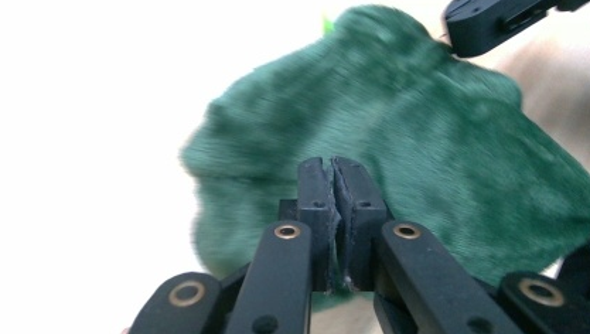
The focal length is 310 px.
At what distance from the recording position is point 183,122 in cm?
19.7

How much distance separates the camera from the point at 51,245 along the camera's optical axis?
0.152 meters

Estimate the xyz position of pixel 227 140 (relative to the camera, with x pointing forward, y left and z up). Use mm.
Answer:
(110, 24, 9)

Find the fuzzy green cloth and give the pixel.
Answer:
[420,136]

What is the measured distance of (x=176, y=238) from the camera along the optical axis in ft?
0.525

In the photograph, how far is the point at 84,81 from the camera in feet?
0.675

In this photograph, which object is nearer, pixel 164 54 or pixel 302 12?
pixel 164 54

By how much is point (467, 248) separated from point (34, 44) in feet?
0.990

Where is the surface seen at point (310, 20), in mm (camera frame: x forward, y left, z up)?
(262, -13, 125)

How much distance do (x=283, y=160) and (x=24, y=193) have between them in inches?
5.89

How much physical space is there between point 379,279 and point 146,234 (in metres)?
0.131

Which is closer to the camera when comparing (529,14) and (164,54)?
(529,14)

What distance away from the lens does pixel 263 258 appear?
0.060 m

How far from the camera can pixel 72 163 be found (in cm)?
17.5

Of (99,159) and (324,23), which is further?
(324,23)

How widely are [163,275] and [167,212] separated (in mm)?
33

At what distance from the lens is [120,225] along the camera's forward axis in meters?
0.160

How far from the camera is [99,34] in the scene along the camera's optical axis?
0.229m
